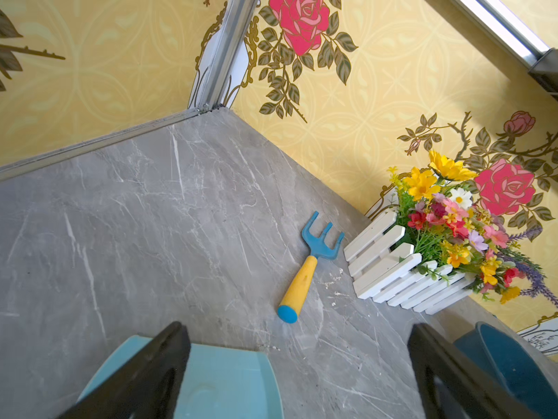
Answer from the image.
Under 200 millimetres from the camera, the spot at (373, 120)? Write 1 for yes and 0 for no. 0
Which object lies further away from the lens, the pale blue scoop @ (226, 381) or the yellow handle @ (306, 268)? yellow handle
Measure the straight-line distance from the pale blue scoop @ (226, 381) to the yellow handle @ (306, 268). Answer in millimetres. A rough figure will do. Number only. 155
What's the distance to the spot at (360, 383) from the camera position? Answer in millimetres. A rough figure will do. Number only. 276
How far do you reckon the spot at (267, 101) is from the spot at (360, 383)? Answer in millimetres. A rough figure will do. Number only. 523
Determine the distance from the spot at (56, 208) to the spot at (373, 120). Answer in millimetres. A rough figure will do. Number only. 524
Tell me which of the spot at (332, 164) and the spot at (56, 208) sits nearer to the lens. spot at (56, 208)
